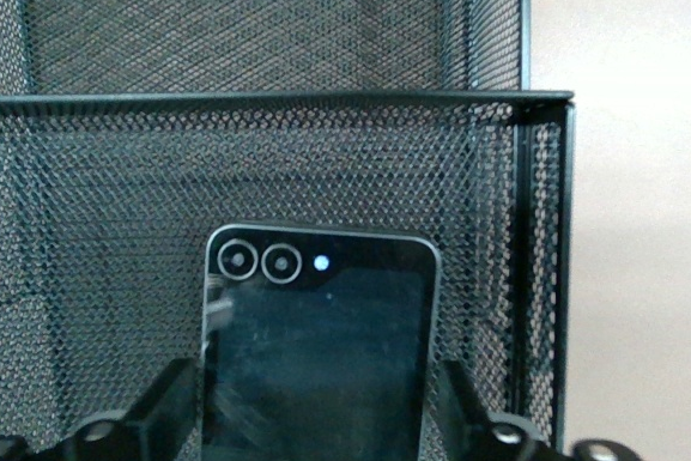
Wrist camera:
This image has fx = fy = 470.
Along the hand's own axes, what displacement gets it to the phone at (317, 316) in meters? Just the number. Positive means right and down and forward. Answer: 0.000, -0.025, -0.009
